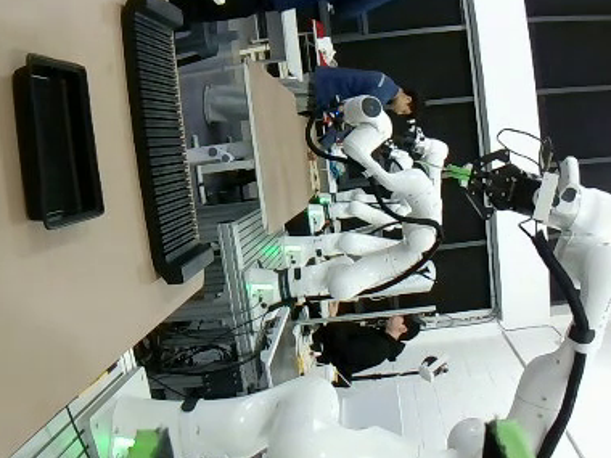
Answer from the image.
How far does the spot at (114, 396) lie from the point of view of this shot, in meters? 0.967 m
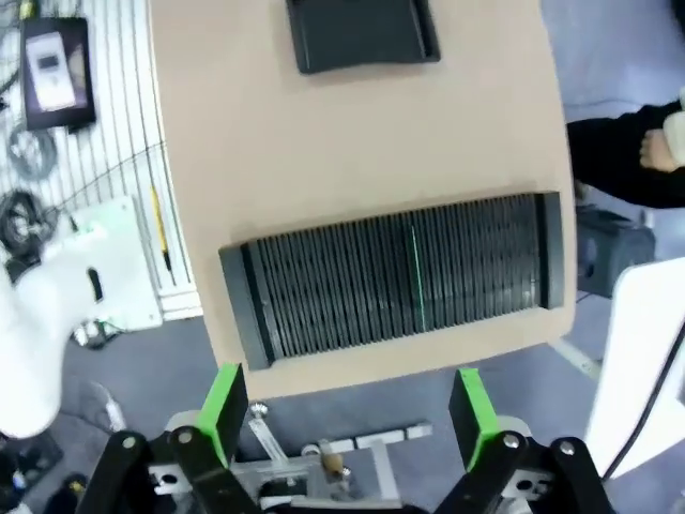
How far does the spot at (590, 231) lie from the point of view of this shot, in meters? 1.200 m
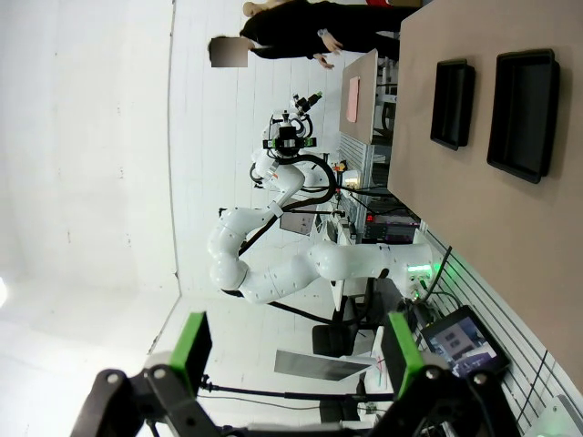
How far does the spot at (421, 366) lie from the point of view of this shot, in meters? 0.096 m
